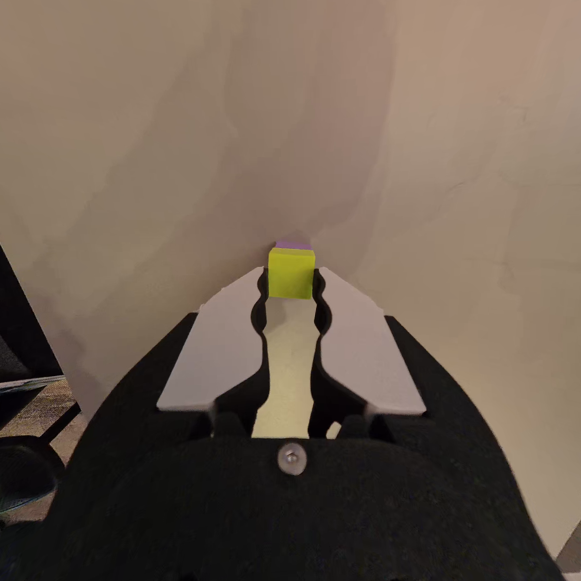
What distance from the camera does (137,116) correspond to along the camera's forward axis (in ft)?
0.51

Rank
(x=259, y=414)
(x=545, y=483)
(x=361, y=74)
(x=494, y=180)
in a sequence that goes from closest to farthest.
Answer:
1. (x=361, y=74)
2. (x=494, y=180)
3. (x=259, y=414)
4. (x=545, y=483)

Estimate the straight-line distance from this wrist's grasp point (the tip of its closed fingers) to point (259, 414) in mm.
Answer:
176

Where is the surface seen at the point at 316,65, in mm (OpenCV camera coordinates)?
(15, -135, 147)

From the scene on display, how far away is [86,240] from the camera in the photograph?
7.28 inches

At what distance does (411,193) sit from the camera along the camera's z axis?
6.79 inches

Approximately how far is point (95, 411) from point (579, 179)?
45.2cm

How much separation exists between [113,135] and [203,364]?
0.18m

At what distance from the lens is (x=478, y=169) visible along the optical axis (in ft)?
0.55

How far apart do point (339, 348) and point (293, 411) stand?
0.649 ft

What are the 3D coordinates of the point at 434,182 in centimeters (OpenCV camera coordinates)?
(10.0, -7.5, 17.0)

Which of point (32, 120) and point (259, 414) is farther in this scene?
point (259, 414)

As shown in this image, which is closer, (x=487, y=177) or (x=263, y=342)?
(x=263, y=342)

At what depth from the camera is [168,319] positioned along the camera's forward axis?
0.21 metres

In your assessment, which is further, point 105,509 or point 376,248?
point 376,248

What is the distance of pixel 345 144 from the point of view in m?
0.16

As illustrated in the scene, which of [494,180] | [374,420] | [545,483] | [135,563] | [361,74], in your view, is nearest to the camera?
[135,563]

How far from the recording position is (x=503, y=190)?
171 mm

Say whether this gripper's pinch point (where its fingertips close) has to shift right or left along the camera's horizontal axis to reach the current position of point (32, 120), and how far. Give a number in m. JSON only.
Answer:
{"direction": "left", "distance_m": 0.166}

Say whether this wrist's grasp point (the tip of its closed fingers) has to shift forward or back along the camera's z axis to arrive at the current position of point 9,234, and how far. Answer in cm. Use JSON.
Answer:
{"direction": "forward", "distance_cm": 4.0}

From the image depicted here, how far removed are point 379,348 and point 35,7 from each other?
0.834 ft

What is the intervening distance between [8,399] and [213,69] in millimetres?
486

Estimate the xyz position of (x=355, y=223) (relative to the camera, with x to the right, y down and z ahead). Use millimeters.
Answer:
(48, -49, 180)

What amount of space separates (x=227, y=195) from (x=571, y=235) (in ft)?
0.84

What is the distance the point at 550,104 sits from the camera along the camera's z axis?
0.500ft

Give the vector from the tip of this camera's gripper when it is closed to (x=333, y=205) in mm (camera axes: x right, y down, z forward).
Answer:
(30, -51, 33)

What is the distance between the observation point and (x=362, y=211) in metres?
0.18
